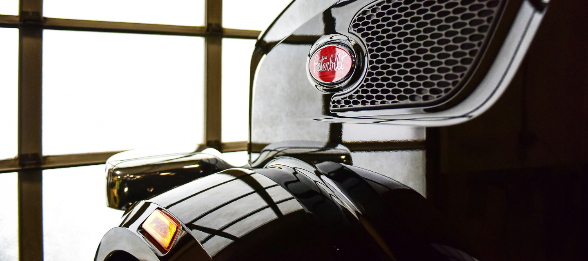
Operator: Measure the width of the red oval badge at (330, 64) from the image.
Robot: I'd estimate 13.9 cm.
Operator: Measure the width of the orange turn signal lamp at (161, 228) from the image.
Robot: I'd estimate 11.3 cm.
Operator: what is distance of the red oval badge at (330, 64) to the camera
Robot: About 126.0 cm.
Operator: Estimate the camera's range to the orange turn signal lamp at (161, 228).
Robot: It's 121.5 cm away.
